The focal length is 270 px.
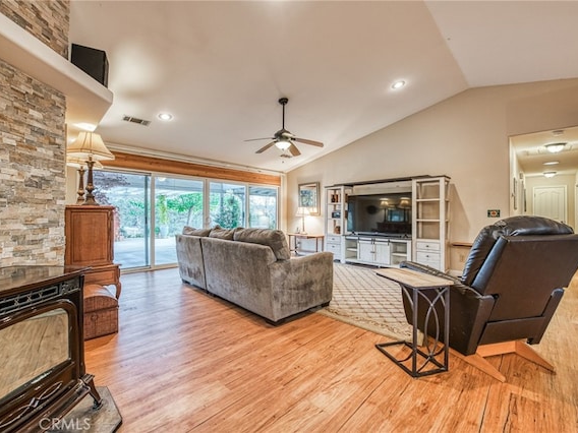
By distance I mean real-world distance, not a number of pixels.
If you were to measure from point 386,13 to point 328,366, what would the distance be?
3509mm

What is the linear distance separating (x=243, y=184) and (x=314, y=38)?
4.80 meters

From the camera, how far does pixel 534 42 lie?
3309mm

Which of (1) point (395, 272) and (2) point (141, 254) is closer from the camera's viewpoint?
(1) point (395, 272)

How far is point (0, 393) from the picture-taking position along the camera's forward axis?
50.6 inches

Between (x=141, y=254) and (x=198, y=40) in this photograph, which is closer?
(x=198, y=40)

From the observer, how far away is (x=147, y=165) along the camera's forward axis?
5.66 m

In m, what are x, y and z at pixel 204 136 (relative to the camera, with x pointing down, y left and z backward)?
(-1.58, 1.68, -5.42)

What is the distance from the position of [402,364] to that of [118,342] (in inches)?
97.8

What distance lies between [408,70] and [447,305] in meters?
3.53

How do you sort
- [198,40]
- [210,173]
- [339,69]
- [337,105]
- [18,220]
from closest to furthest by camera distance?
[18,220] < [198,40] < [339,69] < [337,105] < [210,173]

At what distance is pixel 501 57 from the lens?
12.4 ft

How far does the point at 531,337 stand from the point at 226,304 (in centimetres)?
308

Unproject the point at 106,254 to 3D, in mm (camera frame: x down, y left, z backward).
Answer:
(409, 1955, -2933)

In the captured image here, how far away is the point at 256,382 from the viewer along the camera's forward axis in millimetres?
1906

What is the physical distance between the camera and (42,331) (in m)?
1.53

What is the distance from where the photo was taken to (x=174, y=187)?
6.16 meters

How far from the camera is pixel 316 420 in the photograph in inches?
61.4

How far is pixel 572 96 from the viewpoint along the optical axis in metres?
4.09

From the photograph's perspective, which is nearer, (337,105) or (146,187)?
(337,105)

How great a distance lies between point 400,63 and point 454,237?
3.35 m

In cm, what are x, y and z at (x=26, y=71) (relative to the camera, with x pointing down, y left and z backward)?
(-97, 176, -184)

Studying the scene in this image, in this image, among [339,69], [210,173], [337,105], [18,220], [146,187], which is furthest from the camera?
[210,173]
